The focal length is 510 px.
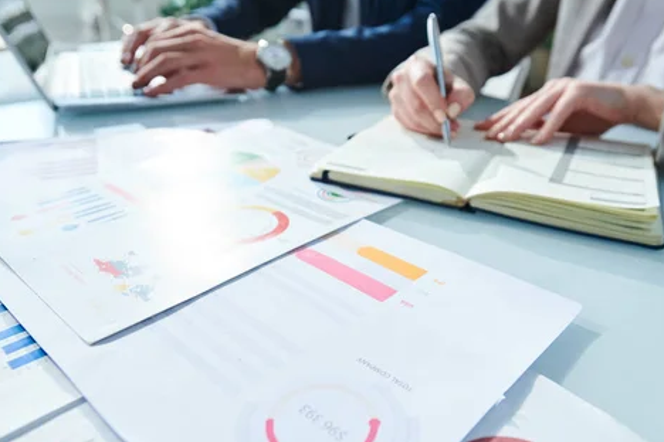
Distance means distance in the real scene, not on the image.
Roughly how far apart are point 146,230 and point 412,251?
22 centimetres

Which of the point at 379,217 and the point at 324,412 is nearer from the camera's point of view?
the point at 324,412

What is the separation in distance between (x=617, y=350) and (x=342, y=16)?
114 cm

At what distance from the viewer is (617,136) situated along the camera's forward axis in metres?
0.73

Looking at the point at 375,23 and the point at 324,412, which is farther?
the point at 375,23

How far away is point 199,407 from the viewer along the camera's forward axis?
0.25 m

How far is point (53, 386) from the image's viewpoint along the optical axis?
269mm

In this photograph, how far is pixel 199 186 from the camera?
513 millimetres

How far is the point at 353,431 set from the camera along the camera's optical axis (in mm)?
238

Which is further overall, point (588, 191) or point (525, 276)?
point (588, 191)

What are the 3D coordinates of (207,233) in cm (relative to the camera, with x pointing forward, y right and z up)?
(43, -10, -1)

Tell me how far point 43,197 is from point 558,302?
449 millimetres

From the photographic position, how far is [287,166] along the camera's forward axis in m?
0.57

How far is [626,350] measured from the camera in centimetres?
31

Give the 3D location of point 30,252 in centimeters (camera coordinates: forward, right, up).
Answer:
(39, -22, -2)

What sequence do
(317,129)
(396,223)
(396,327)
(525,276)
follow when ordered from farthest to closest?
(317,129)
(396,223)
(525,276)
(396,327)

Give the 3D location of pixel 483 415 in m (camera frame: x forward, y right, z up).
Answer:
(0.25, 0.07, -0.10)

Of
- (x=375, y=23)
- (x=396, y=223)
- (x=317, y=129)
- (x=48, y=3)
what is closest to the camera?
(x=396, y=223)

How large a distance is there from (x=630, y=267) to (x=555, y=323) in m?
0.13

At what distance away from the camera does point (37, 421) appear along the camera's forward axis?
249 mm

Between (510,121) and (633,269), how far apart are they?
0.29 m

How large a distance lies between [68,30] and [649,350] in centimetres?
432

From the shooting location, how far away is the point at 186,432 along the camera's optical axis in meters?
0.24
